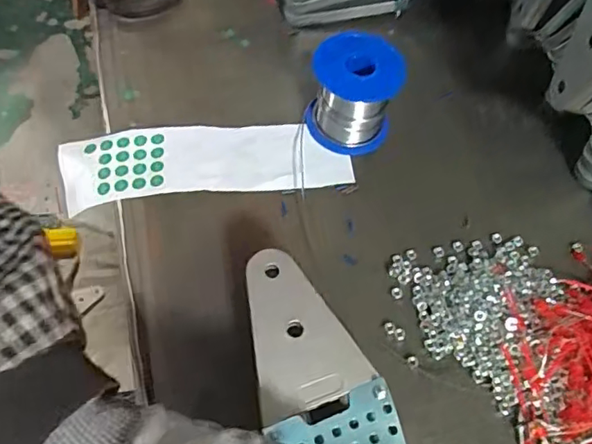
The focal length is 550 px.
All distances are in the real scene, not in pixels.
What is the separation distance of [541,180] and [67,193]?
1.177 ft

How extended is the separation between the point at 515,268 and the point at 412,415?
0.412 ft

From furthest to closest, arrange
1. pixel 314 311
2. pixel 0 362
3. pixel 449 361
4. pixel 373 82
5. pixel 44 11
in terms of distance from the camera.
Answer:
1. pixel 44 11
2. pixel 373 82
3. pixel 449 361
4. pixel 314 311
5. pixel 0 362

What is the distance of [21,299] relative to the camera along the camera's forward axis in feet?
0.77

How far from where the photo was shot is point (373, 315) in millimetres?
357

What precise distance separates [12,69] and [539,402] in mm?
1676

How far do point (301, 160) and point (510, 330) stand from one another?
18.8cm

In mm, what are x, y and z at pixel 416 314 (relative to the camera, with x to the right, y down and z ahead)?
(78, 60, 355)

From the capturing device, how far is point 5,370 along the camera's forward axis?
21.9 centimetres

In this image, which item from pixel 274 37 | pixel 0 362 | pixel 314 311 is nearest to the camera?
pixel 0 362

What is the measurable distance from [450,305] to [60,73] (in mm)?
1450

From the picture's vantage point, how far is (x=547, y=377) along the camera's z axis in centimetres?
33.4

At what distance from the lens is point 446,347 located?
1.132 ft

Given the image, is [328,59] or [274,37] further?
[274,37]

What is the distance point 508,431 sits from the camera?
1.062ft

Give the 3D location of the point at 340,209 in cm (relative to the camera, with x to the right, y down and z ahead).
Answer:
(3.2, -0.9, 40.0)

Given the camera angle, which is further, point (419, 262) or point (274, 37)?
point (274, 37)

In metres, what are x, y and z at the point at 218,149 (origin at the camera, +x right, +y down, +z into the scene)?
(-0.058, -0.054, 0.413)

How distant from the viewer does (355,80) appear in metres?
0.38

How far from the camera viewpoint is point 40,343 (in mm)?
228

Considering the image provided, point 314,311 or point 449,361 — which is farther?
point 449,361

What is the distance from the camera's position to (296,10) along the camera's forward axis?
1.566 ft

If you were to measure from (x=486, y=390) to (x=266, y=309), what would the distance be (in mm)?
144
